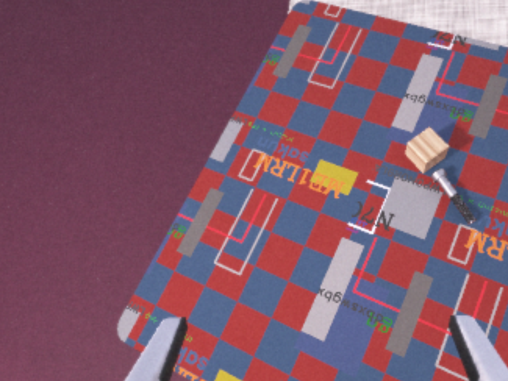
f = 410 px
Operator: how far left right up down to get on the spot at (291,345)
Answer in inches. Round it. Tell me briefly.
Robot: That's 1 in to the left and 6 in down.
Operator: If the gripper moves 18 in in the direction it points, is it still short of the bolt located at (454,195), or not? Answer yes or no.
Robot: no
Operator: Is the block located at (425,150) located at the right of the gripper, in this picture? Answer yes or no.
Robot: yes
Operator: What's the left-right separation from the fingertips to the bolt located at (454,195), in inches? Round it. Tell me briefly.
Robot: Close to 5 in to the right.
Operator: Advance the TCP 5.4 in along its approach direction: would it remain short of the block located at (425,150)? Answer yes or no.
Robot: yes
